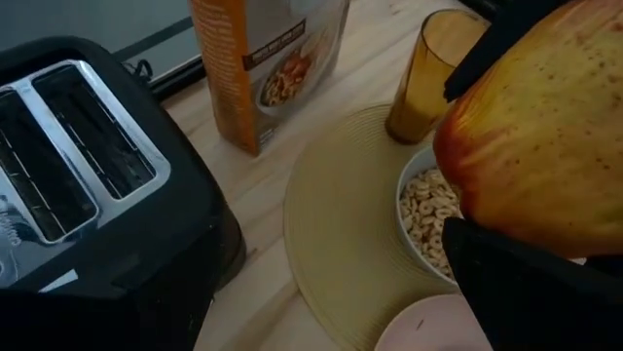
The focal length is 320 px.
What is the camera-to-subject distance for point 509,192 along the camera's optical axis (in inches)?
3.54

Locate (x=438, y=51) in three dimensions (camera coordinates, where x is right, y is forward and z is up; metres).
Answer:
(0.145, 0.363, 0.147)

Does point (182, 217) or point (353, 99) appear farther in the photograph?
point (353, 99)

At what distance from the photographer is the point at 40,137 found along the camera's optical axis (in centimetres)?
22.6

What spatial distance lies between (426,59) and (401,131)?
124mm

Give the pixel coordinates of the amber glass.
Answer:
(427,79)

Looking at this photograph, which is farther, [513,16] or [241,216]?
[241,216]

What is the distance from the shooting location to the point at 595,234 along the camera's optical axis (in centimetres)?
8.1

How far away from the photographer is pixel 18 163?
216 millimetres

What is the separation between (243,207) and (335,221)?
112 millimetres

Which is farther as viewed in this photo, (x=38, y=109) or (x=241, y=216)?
(x=241, y=216)

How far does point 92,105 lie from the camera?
0.789 feet

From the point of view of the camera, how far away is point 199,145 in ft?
1.335

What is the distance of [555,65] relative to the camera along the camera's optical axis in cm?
8.2

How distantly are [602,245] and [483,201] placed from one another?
29 millimetres

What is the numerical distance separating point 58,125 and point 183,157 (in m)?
0.099

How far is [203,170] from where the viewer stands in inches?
8.81

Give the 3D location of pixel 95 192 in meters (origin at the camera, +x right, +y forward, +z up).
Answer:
(-0.147, 0.211, -0.009)
